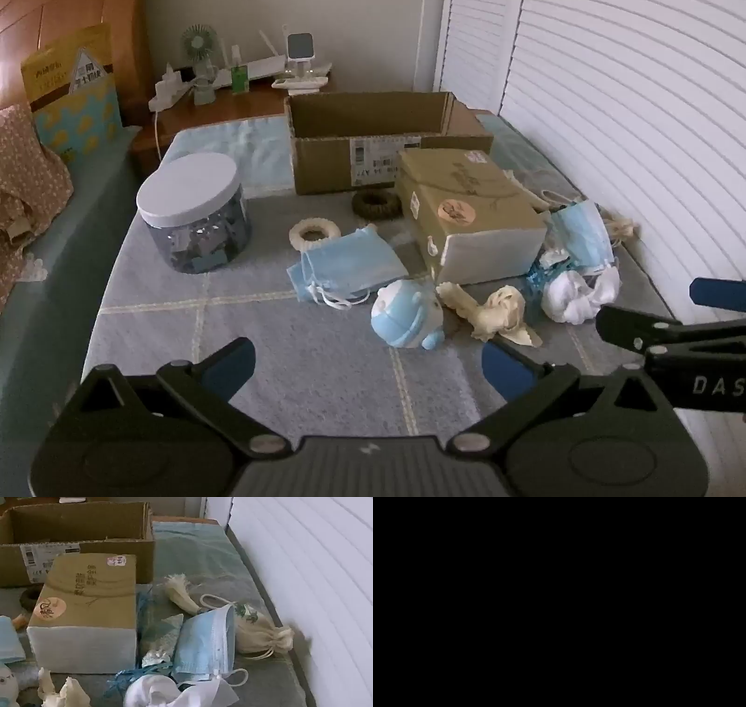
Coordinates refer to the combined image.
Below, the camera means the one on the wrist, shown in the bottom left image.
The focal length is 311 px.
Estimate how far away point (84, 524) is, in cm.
45.8
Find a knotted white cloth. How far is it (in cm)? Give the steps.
Pixel: (169, 703)
Edges: (123, 703), (232, 704)
Size in the image = sqrt((232 - 123)**2 + (704 - 703)**2) = 109 px
True size ~ 9.0 cm
Distance = focal length * true size / size in the image = 311 * 9.0 / 109 = 25.7 cm
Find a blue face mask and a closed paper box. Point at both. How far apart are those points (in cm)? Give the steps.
Blue face mask: at (205, 644), depth ~ 26.8 cm
Closed paper box: at (86, 617), depth ~ 25.7 cm
Difference across the image ~ 10.4 cm
Depth difference = 26.8 - 25.7 = 1.1 cm
Straight-line distance = sqrt(difference across the image**2 + depth difference**2) = sqrt(10.4**2 + 1.1**2) = 10.5 cm
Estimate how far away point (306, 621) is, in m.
0.306
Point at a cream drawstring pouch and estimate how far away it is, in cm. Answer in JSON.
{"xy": [261, 634], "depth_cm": 29.2}
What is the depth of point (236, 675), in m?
0.291
